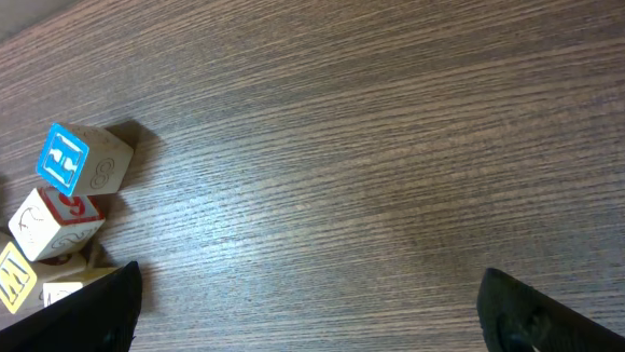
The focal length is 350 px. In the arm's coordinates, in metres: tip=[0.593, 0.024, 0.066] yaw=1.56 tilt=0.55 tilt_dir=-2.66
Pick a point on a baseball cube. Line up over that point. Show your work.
Baseball cube: at (17, 276)
Where the gripper would land: (353, 238)
Gap right in the image ≈ -0.179 m
Gap up in the image ≈ -0.028 m
Image right, in the arm's axes = (cos(yaw), sin(yaw)) = (cos(1.56), sin(1.56)) = (0.011, 1.000)
Image up, in the arm's axes = (-sin(yaw), cos(yaw)) = (-1.000, 0.011)
Move = gap right × image right + gap up × image up = -0.179 × (0.011, 1.000) + (-0.028) × (-1.000, 0.011) = (0.026, -0.179) m
Target = tip + move = (0.593, 0.024) + (0.026, -0.179) = (0.619, -0.155) m
Distance to move = √(0.026² + (-0.179)²) = 0.181 m
Lined up before the move (within 0.02 m)? 0.181 ≥ 0.02, so no
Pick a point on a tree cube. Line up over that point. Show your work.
Tree cube: at (84, 159)
Where the gripper would land: (353, 238)
Gap right in the image ≈ -0.133 m
Gap up in the image ≈ 0.036 m
Image right, in the arm's axes = (cos(yaw), sin(yaw)) = (cos(1.56), sin(1.56)) = (0.011, 1.000)
Image up, in the arm's axes = (-sin(yaw), cos(yaw)) = (-1.000, 0.011)
Move = gap right × image right + gap up × image up = -0.133 × (0.011, 1.000) + 0.036 × (-1.000, 0.011) = (-0.037, -0.133) m
Target = tip + move = (0.593, 0.024) + (-0.037, -0.133) = (0.556, -0.109) m
Distance to move = √((-0.037)² + (-0.133)²) = 0.138 m
Lined up before the move (within 0.02 m)? 0.138 ≥ 0.02, so no
